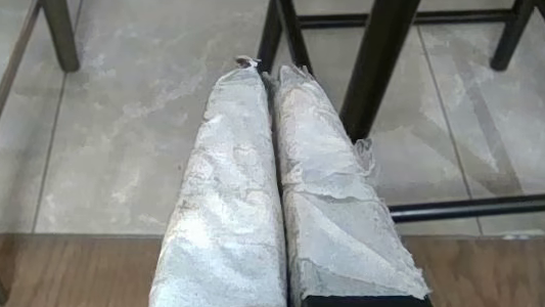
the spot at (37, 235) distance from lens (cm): 86
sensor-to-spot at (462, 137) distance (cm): 103
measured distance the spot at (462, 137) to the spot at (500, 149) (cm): 6
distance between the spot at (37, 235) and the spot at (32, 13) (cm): 32
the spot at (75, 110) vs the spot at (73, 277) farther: spot at (75, 110)
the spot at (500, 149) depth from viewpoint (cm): 102
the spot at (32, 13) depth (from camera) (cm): 92
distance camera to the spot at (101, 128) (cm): 98
